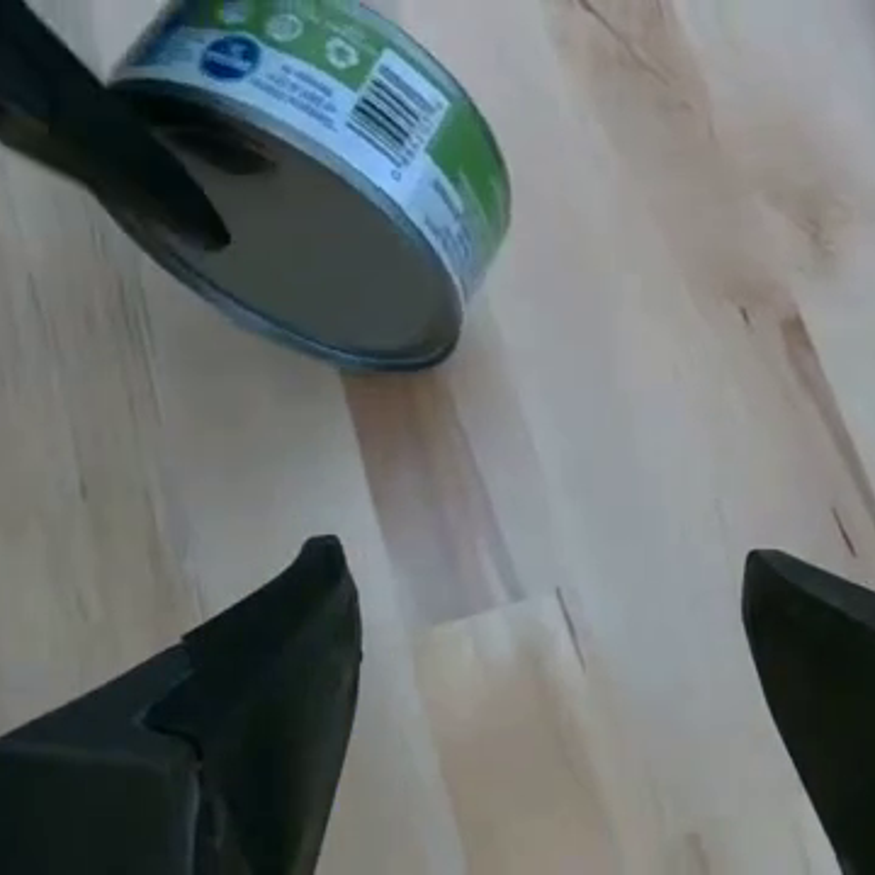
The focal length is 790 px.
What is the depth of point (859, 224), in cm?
23.9
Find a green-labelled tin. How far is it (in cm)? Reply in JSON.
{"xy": [326, 132], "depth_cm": 12.7}
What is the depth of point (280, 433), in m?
0.20
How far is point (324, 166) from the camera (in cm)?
12.6
